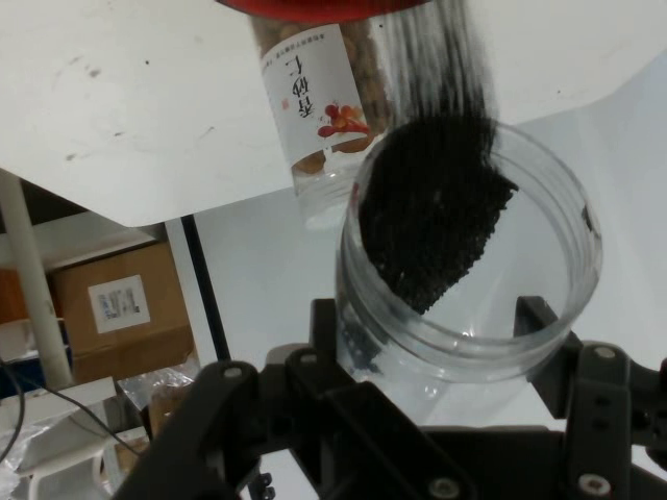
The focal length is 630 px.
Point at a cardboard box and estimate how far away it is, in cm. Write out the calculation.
Pixel: (115, 302)
Edge pixels: (109, 258), (138, 373)
Size in pixels = sqrt((138 - 109)^2 + (373 - 258)^2) = 119 px
True size: about 24.1 cm
Distance from the camera = focal length * true size / size in pixels = 630 * 24.1 / 119 = 127.6 cm
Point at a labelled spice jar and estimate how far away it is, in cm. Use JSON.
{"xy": [317, 115], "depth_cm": 30.7}
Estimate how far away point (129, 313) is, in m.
1.279
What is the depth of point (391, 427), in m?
0.107
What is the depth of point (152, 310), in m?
1.278
